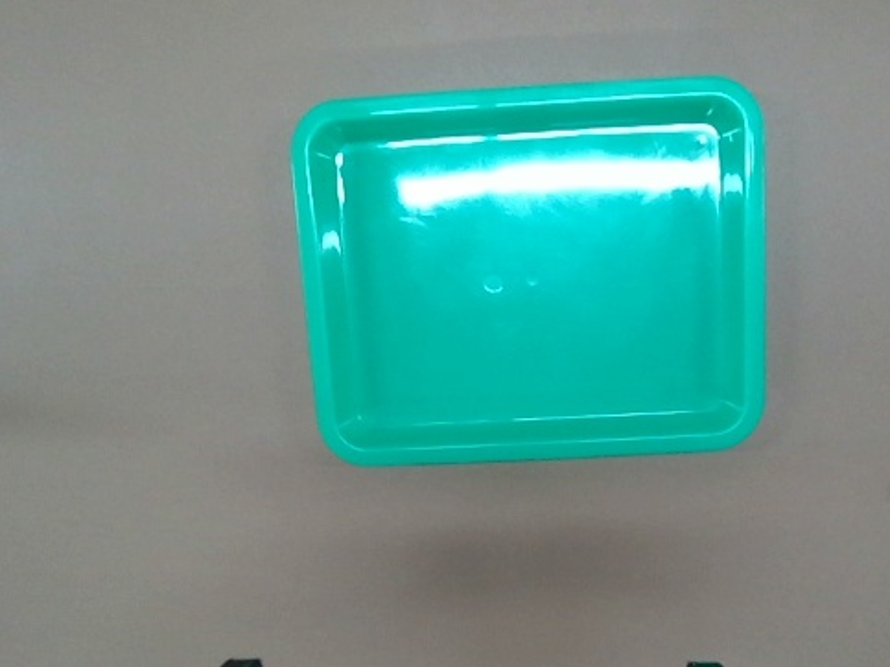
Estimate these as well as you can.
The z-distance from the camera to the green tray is 538 mm.
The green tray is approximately 331 mm in width.
